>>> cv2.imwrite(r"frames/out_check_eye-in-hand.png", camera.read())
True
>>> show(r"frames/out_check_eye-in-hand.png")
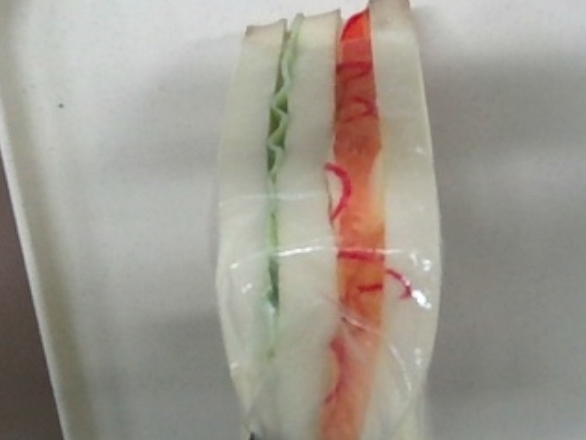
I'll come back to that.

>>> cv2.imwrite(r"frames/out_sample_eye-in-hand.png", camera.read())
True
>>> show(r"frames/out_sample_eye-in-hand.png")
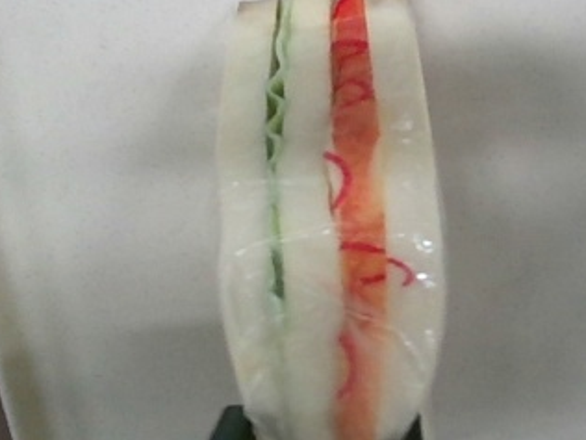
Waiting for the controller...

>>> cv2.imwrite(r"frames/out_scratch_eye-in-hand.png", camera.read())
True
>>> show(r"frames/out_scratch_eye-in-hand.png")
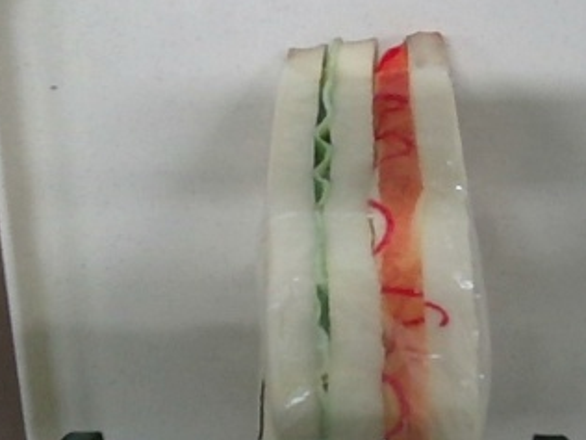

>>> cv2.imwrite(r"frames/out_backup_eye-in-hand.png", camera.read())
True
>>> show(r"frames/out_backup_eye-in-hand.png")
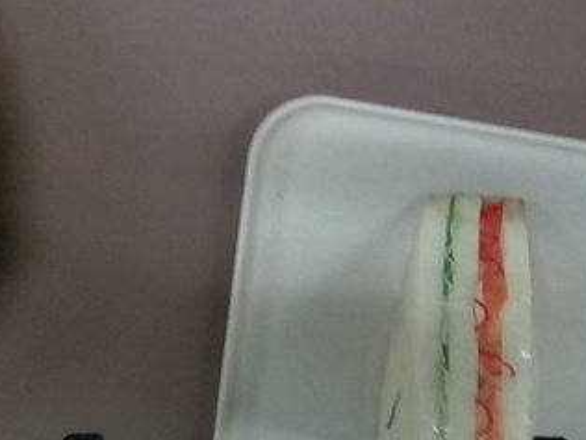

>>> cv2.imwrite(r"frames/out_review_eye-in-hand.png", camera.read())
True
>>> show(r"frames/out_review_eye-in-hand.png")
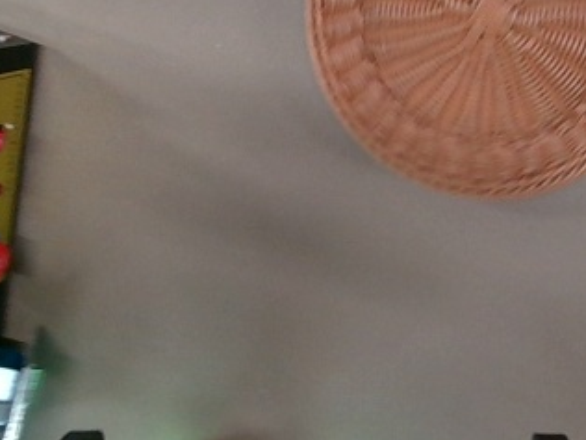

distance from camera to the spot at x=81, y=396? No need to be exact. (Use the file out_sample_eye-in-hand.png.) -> 25 centimeters.
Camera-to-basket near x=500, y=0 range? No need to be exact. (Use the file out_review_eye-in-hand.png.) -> 57 centimeters.
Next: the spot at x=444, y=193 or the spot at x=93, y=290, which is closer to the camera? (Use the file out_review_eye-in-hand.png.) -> The spot at x=444, y=193.
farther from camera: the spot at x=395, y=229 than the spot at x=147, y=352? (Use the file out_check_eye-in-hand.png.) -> No.
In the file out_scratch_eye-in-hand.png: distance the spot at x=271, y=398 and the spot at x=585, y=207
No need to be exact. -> 12 centimeters.
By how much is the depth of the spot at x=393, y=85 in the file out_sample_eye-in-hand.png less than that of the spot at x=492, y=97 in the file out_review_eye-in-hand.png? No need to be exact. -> 45 centimeters.
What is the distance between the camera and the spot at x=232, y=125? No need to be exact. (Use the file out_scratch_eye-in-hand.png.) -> 22 centimeters.
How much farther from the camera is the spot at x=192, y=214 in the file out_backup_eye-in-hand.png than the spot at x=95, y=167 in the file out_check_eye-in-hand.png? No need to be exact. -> 12 centimeters.
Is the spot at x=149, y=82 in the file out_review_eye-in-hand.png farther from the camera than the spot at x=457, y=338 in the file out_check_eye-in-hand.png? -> Yes.
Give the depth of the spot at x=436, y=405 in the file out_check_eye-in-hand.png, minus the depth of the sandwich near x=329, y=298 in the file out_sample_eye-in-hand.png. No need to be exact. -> 13 centimeters.
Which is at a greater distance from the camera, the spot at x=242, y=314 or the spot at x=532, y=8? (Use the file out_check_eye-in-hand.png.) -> The spot at x=532, y=8.
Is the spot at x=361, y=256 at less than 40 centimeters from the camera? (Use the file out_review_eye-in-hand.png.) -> No.
